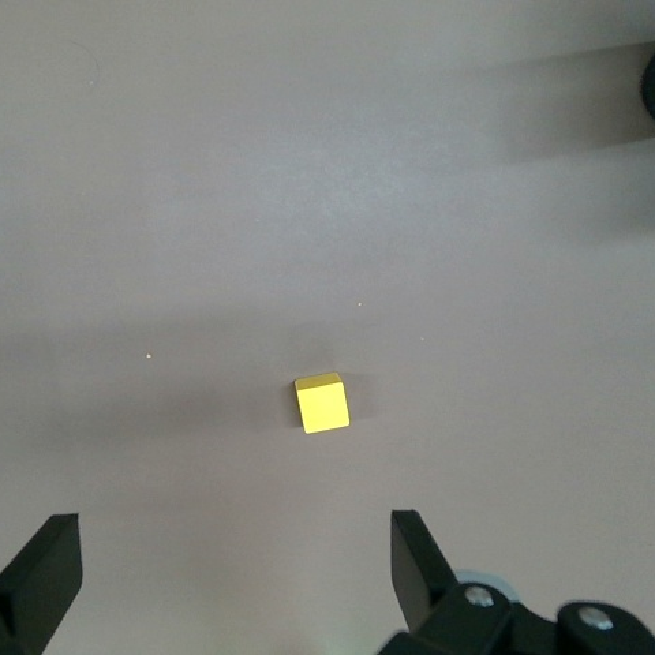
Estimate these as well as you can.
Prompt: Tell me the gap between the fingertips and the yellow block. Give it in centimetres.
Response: Distance is 40.8 centimetres.

